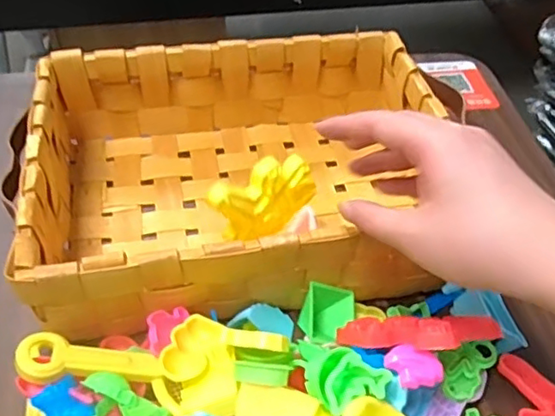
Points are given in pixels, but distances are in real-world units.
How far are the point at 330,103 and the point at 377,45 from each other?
72 mm

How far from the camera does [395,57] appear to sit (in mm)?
529

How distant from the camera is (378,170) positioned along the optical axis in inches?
14.99

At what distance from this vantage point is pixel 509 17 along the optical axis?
1853mm

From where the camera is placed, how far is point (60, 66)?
0.499 m

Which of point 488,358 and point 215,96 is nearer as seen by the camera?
point 488,358

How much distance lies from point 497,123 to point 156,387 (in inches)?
17.08

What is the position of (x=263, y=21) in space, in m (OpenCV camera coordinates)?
(-0.049, -0.670, 2.140)

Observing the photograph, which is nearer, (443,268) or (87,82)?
(443,268)

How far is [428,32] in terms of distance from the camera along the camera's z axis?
1.928 meters

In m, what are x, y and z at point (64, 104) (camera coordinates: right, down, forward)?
(-0.191, -0.093, 0.533)

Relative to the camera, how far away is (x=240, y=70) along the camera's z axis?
0.538 meters

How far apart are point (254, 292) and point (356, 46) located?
0.849 feet

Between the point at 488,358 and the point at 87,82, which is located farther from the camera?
the point at 87,82

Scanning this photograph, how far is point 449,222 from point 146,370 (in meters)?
0.208

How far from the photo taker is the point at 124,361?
368mm

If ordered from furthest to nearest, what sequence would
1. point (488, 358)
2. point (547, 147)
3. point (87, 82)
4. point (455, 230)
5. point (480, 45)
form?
point (480, 45) → point (547, 147) → point (87, 82) → point (488, 358) → point (455, 230)

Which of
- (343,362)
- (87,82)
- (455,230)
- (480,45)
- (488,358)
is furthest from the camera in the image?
(480,45)

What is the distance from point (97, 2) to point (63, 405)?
1.090 meters

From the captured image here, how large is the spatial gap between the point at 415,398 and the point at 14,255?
27.0 cm

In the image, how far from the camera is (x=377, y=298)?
1.475 feet

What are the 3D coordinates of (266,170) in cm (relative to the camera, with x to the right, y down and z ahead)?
(-0.8, -2.6, 40.5)

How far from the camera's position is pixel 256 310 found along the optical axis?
0.404m
